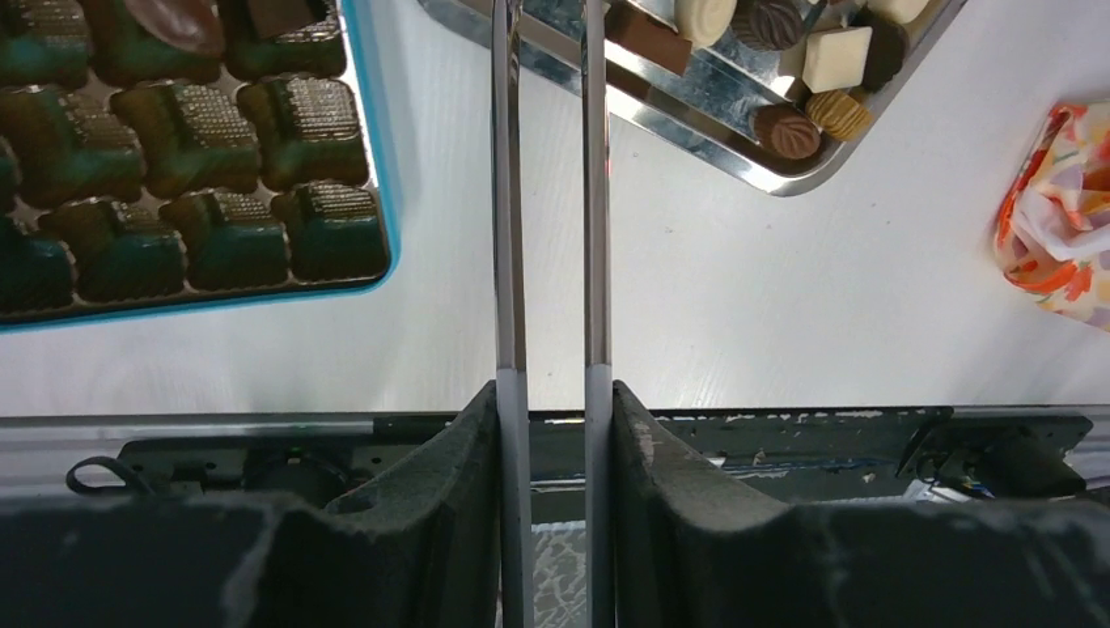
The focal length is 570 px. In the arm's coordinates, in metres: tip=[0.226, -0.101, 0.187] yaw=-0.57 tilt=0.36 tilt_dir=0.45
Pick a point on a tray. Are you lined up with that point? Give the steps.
Tray: at (695, 107)
Where the gripper would land: (493, 171)
Gap right in the image ≈ 0.106 m
Gap up in the image ≈ 0.027 m
Image right, in the arm's axes = (cos(yaw), sin(yaw)) = (cos(-0.57), sin(-0.57)) = (0.842, -0.540)
Image up, in the arm's axes = (-sin(yaw), cos(yaw)) = (0.540, 0.842)
Move = gap right · image right + gap up · image up = 0.106 · (0.842, -0.540) + 0.027 · (0.540, 0.842) = (0.104, -0.035) m
Goal = tip + move = (0.226, -0.101) + (0.104, -0.035) = (0.330, -0.136) m
Length of the move = √(0.104² + (-0.035)²) = 0.110 m
Lined up (within 0.02 m)? 0.110 ≥ 0.02, so no
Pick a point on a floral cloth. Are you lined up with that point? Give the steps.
Floral cloth: at (1066, 170)
Where the gripper would land: (493, 171)
Gap right in the image ≈ 0.335 m
Gap up in the image ≈ -0.012 m
Image right, in the arm's axes = (cos(yaw), sin(yaw)) = (cos(-0.57), sin(-0.57)) = (0.842, -0.540)
Image up, in the arm's axes = (-sin(yaw), cos(yaw)) = (0.540, 0.842)
Move = gap right · image right + gap up · image up = 0.335 · (0.842, -0.540) + (-0.012) · (0.540, 0.842) = (0.276, -0.191) m
Goal = tip + move = (0.226, -0.101) + (0.276, -0.191) = (0.502, -0.292) m
Length of the move = √(0.276² + (-0.191)²) = 0.336 m
Lined up (within 0.02 m)? 0.336 ≥ 0.02, so no
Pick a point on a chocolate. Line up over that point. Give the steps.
Chocolate: at (788, 134)
Where the gripper would land: (493, 171)
Gap right in the image ≈ 0.154 m
Gap up in the image ≈ 0.016 m
Image right, in the arm's axes = (cos(yaw), sin(yaw)) = (cos(-0.57), sin(-0.57)) = (0.842, -0.540)
Image up, in the arm's axes = (-sin(yaw), cos(yaw)) = (0.540, 0.842)
Move = gap right · image right + gap up · image up = 0.154 · (0.842, -0.540) + 0.016 · (0.540, 0.842) = (0.138, -0.070) m
Goal = tip + move = (0.226, -0.101) + (0.138, -0.070) = (0.364, -0.171) m
Length of the move = √(0.138² + (-0.070)²) = 0.155 m
Lined up already (within 0.02 m)? 0.155 ≥ 0.02, so no
